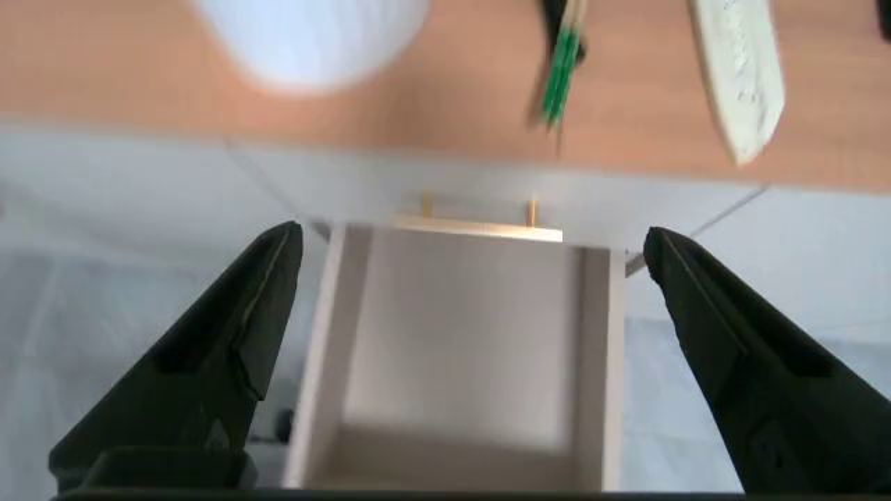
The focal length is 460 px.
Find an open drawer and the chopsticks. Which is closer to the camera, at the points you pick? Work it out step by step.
Open drawer: pixel (460, 363), depth ≈ 60.3 cm
Chopsticks: pixel (560, 63), depth ≈ 26.1 cm
Comparison: 26.1 < 60.3
Answer: chopsticks
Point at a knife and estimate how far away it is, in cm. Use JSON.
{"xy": [737, 70], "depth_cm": 26.1}
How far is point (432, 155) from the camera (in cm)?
26.9
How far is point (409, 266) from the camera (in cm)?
63.5
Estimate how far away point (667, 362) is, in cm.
89.9
